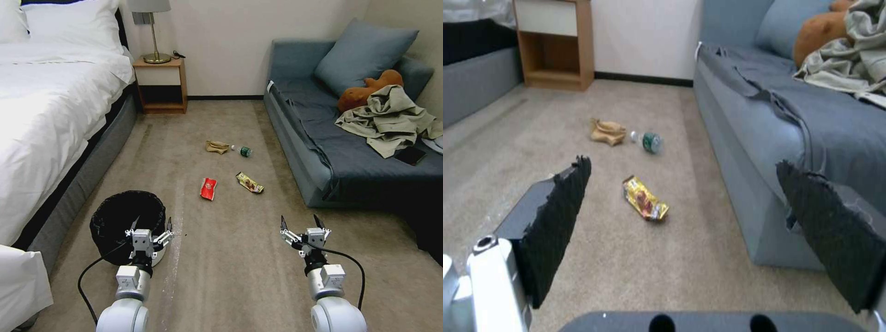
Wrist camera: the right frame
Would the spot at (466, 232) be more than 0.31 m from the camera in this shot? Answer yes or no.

Yes

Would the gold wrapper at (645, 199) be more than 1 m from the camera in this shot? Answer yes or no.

No

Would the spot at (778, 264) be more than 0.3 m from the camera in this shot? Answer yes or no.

Yes

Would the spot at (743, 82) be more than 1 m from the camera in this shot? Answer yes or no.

No

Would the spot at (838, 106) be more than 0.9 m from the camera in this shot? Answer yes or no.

No

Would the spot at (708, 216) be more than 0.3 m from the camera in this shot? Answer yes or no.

Yes

